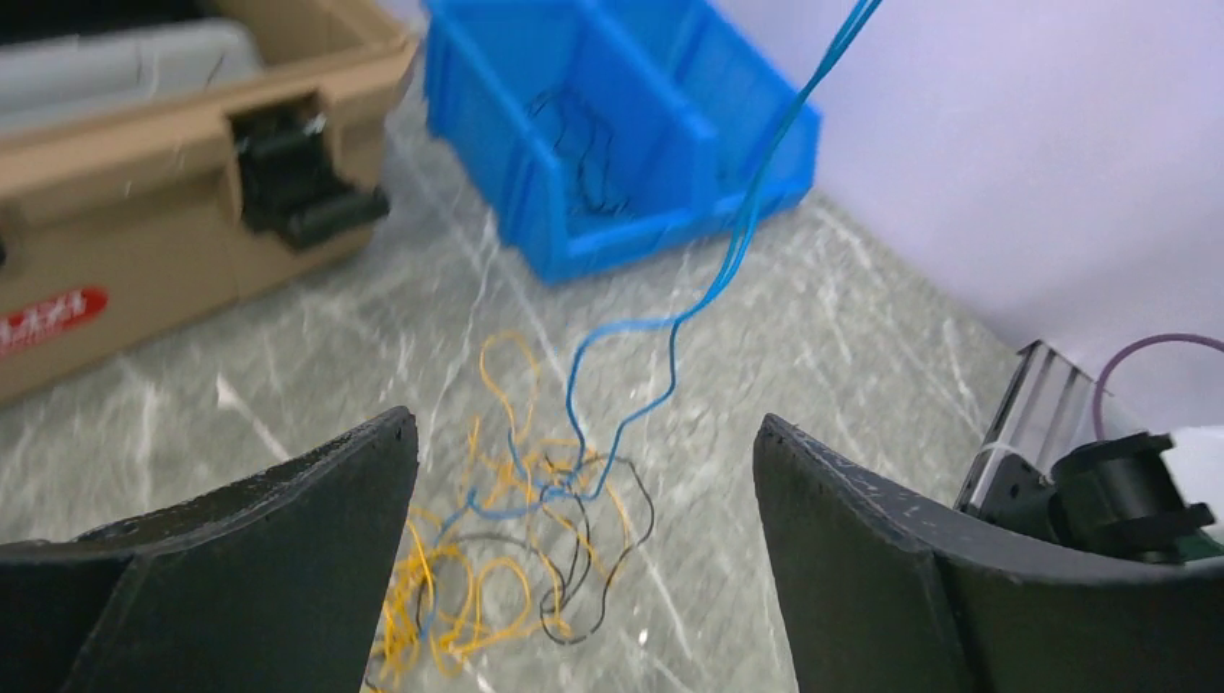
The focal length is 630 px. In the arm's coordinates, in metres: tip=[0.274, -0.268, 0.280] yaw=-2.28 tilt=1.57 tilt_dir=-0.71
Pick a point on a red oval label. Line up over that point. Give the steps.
Red oval label: at (52, 316)
Where the gripper would land: (462, 663)
Gap right in the image ≈ -0.234 m
Gap up in the image ≈ 0.126 m
Image right, in the arm's axes = (cos(yaw), sin(yaw)) = (cos(-2.28), sin(-2.28)) = (-0.651, -0.759)
Image up, in the arm's axes = (-sin(yaw), cos(yaw)) = (0.759, -0.651)
Move = gap right · image right + gap up · image up = -0.234 · (-0.651, -0.759) + 0.126 · (0.759, -0.651) = (0.248, 0.096) m
New position = tip + move = (0.274, -0.268) + (0.248, 0.096) = (0.522, -0.172) m
Distance to move = √(0.248² + 0.096²) = 0.266 m
Already lined up (within 0.02 m)? 0.266 ≥ 0.02, so no
